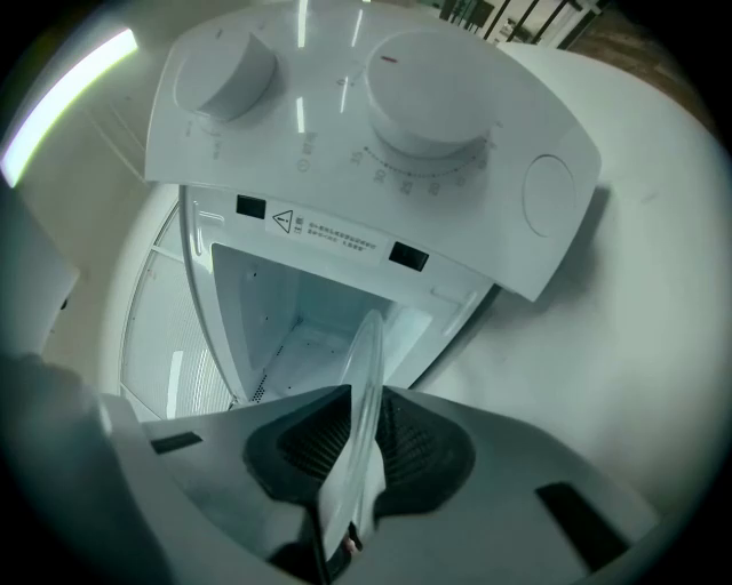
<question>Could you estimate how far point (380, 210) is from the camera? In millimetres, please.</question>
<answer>82</answer>
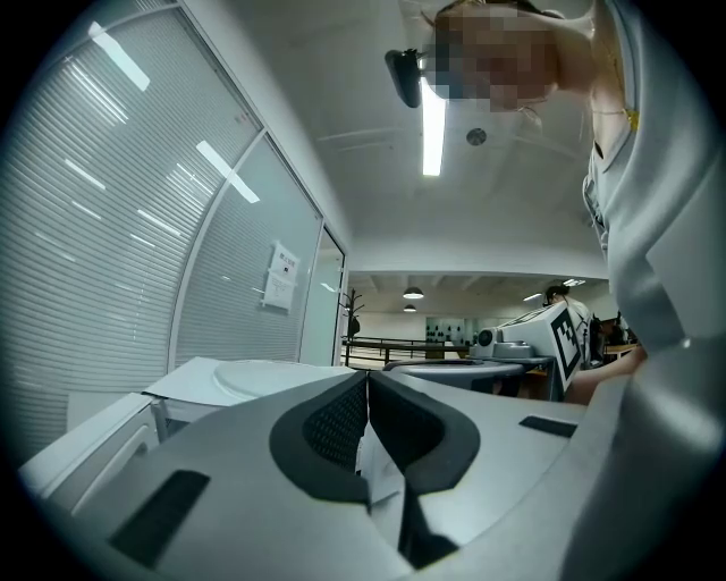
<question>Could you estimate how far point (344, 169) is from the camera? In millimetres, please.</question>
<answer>2294</answer>
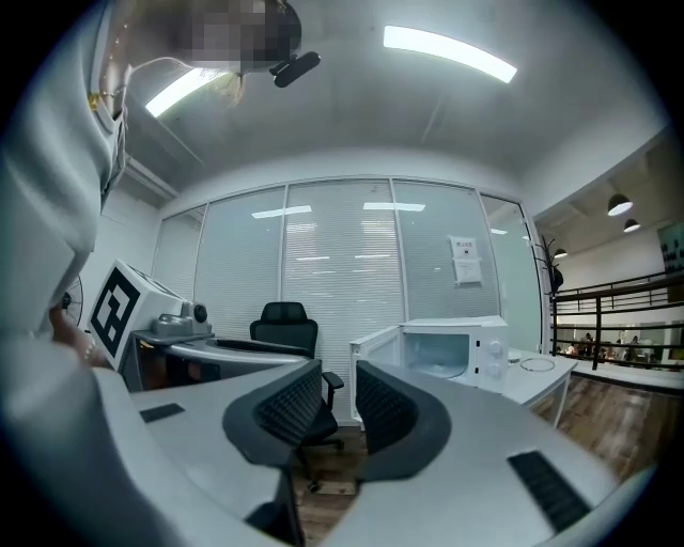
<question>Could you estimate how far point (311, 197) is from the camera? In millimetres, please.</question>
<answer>1489</answer>
